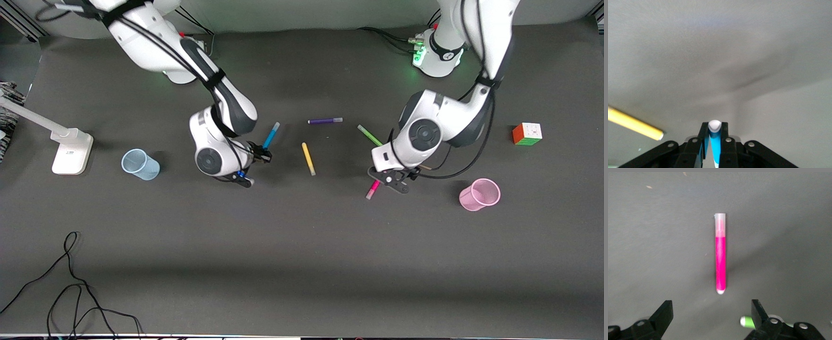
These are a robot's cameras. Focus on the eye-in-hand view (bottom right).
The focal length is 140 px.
Hey, how wide's the pink marker located at (720,263)?
1.7 cm.
how long the pink marker located at (720,263) in real life
13.5 cm.
Find the depth of the pink marker located at (720,263).
22.3 cm.
